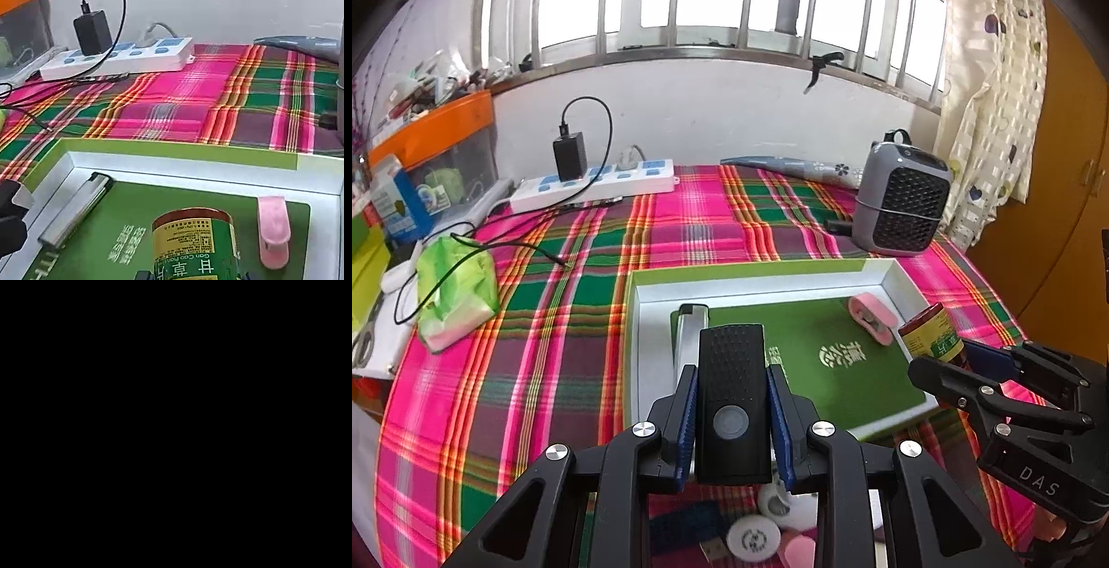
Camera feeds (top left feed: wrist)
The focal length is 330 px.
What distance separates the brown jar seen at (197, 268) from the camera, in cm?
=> About 10 cm
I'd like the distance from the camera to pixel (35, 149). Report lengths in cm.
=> About 34 cm
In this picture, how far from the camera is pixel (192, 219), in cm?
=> About 11 cm
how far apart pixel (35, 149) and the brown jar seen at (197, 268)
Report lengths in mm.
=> About 296 mm
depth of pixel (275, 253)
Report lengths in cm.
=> About 17 cm
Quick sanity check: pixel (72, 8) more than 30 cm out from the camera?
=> Yes
